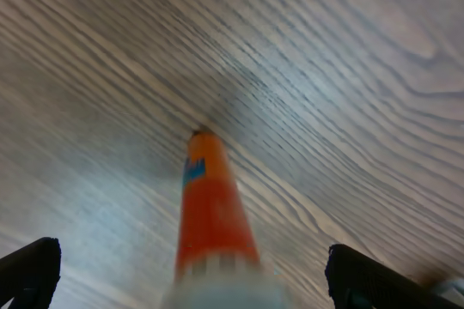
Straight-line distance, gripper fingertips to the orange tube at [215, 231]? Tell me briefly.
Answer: The separation between the fingertips and the orange tube at [215, 231] measures 12 mm.
